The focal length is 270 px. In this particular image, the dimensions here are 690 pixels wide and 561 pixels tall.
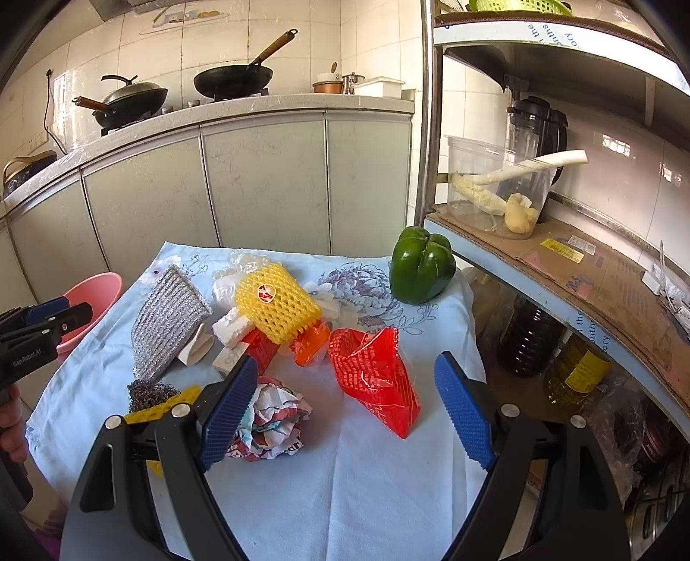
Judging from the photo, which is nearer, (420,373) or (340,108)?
(420,373)

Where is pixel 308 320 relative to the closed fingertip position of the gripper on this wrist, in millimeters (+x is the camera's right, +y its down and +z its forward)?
(-33, -7, 89)

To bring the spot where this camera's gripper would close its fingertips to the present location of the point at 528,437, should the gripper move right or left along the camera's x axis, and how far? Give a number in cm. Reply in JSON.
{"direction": "right", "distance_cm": 5.2}

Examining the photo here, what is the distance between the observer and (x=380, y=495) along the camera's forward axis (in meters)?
0.14

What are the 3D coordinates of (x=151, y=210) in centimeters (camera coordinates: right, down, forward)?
(-56.4, -21.5, 59.6)

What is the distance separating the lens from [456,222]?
44.4cm

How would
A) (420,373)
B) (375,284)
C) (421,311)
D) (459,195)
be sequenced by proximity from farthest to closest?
(459,195)
(375,284)
(421,311)
(420,373)

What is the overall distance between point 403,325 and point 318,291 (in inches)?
4.66

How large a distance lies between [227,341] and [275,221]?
2.259ft

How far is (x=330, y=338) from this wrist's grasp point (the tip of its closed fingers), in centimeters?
9.0

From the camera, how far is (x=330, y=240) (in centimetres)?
98.9

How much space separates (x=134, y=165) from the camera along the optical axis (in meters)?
0.50

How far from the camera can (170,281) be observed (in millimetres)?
251

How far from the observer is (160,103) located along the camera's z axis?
63.3cm

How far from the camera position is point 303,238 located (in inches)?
36.33

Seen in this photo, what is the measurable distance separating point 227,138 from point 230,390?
2.508 feet

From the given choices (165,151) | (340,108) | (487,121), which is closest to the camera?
(165,151)

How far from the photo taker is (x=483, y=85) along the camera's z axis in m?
0.57

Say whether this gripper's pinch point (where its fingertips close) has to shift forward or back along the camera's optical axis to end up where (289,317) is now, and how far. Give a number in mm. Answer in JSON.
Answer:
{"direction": "forward", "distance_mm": 84}

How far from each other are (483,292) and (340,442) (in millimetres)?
497

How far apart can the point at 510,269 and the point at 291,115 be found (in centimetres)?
72.0

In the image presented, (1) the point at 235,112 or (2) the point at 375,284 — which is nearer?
(2) the point at 375,284

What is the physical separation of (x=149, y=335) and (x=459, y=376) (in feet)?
0.98

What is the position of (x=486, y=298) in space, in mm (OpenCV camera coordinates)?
(318, 32, 544)

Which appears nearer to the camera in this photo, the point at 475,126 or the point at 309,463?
the point at 309,463

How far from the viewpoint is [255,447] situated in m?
0.15

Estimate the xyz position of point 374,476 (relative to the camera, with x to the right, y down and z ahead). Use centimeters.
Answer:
(2.1, 14.0, 15.7)
